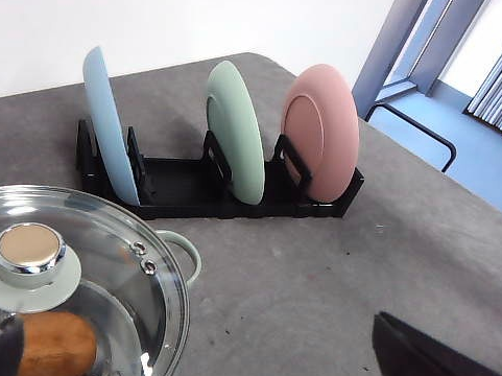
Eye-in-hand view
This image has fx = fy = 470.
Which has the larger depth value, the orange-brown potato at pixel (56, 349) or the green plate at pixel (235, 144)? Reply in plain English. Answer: Of the orange-brown potato at pixel (56, 349) and the green plate at pixel (235, 144), the more distant from the viewpoint is the green plate.
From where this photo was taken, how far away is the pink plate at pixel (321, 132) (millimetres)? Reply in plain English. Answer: In camera coordinates, the pink plate at pixel (321, 132) has a depth of 644 mm.
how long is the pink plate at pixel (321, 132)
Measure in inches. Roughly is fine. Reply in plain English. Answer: The estimate for the length of the pink plate at pixel (321, 132) is 7 in.
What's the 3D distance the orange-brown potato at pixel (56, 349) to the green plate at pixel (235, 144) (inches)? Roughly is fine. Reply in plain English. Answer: Measured point to point, the orange-brown potato at pixel (56, 349) and the green plate at pixel (235, 144) are 13 in apart.
